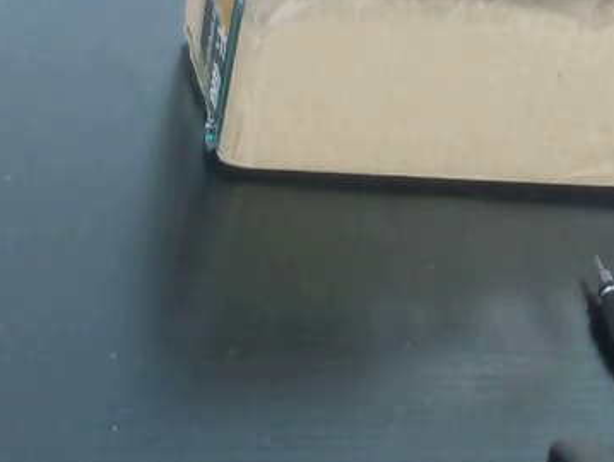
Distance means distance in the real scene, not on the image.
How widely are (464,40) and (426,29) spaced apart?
0.016 meters

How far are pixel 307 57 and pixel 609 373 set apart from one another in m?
0.152

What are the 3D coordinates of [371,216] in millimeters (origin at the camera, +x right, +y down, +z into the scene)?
(25, -6, 404)

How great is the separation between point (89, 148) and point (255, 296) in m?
0.099

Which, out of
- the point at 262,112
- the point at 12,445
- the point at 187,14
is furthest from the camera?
the point at 187,14

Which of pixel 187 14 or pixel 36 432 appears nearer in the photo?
pixel 36 432

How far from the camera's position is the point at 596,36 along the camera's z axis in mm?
397

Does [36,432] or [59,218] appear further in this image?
[59,218]

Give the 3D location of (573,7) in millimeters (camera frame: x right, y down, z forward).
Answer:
(94, -79, 387)

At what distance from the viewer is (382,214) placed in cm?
40.6

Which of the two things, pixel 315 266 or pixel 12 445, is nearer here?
pixel 12 445

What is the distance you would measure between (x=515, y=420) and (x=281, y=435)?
0.077 meters

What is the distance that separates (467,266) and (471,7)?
0.092m

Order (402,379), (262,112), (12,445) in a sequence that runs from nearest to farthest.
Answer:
(12,445), (402,379), (262,112)

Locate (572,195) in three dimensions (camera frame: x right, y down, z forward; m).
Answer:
(0.110, -0.014, 0.446)

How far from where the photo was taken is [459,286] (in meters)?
0.378

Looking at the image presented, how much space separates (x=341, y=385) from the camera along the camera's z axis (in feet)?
1.058

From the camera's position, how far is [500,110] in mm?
412

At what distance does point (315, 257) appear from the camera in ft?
1.228

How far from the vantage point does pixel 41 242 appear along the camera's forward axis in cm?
34.7

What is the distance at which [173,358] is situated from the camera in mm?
316

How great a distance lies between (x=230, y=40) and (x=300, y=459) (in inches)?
6.45

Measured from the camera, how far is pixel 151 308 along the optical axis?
0.332 m
